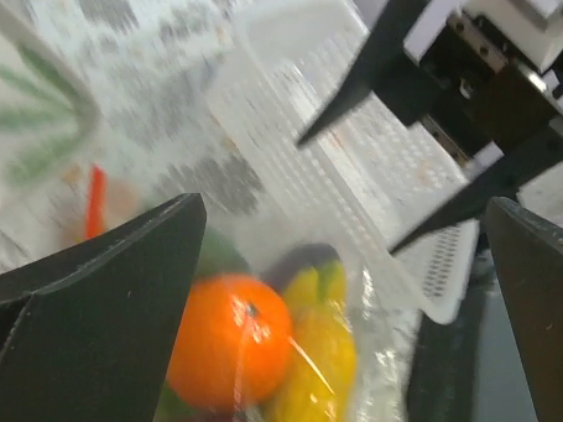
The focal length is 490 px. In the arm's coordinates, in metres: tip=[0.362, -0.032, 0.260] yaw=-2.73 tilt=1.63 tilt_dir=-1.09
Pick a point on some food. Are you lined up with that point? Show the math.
Food: pixel (232, 349)
Going straight down, the gripper lands at: (20, 379)
Gap right in the image ≈ 0.061 m
Gap up in the image ≈ 0.008 m
Image right, in the arm's axes = (cos(yaw), sin(yaw)) = (cos(-2.73), sin(-2.73)) = (-0.916, -0.400)
Image up, in the arm's axes = (-sin(yaw), cos(yaw)) = (0.400, -0.916)
Move = gap right × image right + gap up × image up = 0.061 × (-0.916, -0.400) + 0.008 × (0.400, -0.916) = (-0.053, -0.032) m
Target = tip + move = (0.362, -0.032) + (-0.053, -0.032) = (0.309, -0.064) m
Distance to move = √((-0.053)² + (-0.032)²) = 0.062 m
Lined up (within 0.02 m)? 0.062 ≥ 0.02, so no
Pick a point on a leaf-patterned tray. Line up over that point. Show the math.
Leaf-patterned tray: pixel (29, 114)
Going straight down, the gripper lands at: (20, 379)
Gap right in the image ≈ -0.071 m
Gap up in the image ≈ 0.154 m
Image right, in the arm's axes = (cos(yaw), sin(yaw)) = (cos(-2.73), sin(-2.73)) = (-0.916, -0.400)
Image up, in the arm's axes = (-sin(yaw), cos(yaw)) = (0.400, -0.916)
Move = gap right × image right + gap up × image up = -0.071 × (-0.916, -0.400) + 0.154 × (0.400, -0.916) = (0.127, -0.113) m
Target = tip + move = (0.362, -0.032) + (0.127, -0.113) = (0.489, -0.145) m
Distance to move = √(0.127² + (-0.113)²) = 0.170 m
Lined up before moving (within 0.02 m)? 0.170 ≥ 0.02, so no
